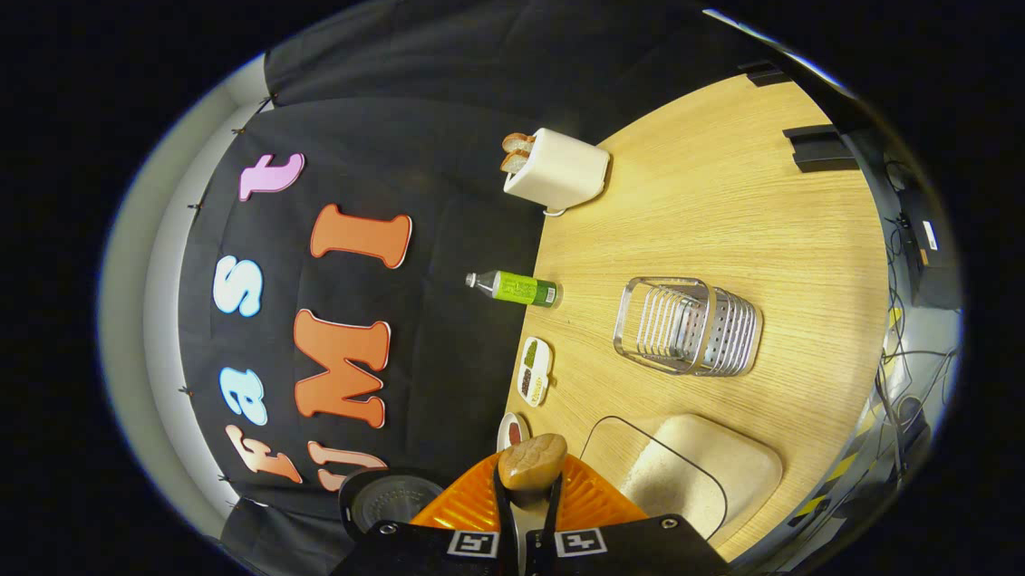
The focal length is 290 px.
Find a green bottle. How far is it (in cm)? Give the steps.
Position in the image: (507, 286)
Edge pixels: (466, 279), (556, 294)
Span in pixels = sqrt((556 - 466)^2 + (294 - 279)^2) = 91 px
Real span ≈ 19.2 cm
Distance from the camera = focal length * real span / span in pixels = 290 * 19.2 / 91 = 61.2 cm
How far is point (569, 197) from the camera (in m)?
0.519
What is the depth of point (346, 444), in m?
0.770
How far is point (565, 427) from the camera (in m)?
0.510
